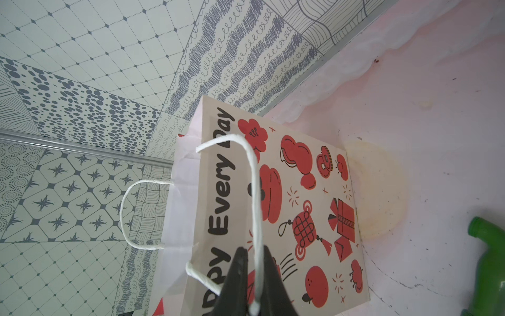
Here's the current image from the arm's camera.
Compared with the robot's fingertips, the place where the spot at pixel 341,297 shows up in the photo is lower.
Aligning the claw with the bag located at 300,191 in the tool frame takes 6 cm right and 4 cm down.
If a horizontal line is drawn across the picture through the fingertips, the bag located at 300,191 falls above it.
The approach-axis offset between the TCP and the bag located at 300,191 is 11 cm.
